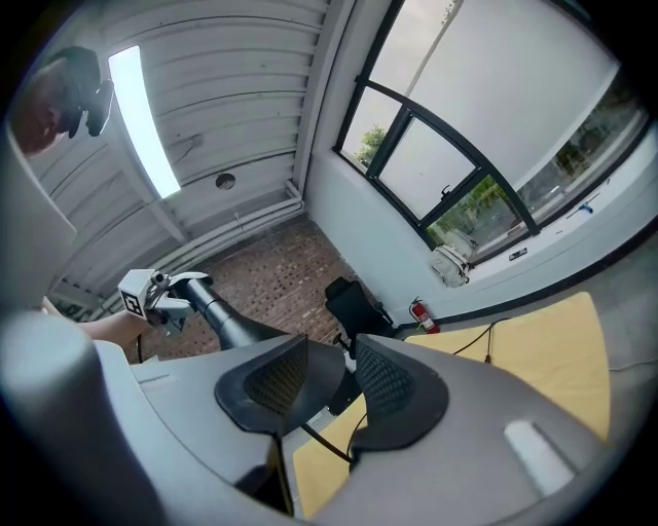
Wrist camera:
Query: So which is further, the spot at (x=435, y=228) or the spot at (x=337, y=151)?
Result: the spot at (x=337, y=151)
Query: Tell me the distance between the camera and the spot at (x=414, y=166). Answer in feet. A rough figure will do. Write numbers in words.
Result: four feet
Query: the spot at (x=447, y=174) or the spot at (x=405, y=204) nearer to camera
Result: the spot at (x=447, y=174)
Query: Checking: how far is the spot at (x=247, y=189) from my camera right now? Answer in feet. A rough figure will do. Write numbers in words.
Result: six feet
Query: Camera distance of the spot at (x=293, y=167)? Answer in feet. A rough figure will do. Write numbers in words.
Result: seven feet
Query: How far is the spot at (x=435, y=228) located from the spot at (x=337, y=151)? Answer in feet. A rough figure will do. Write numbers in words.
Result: five feet
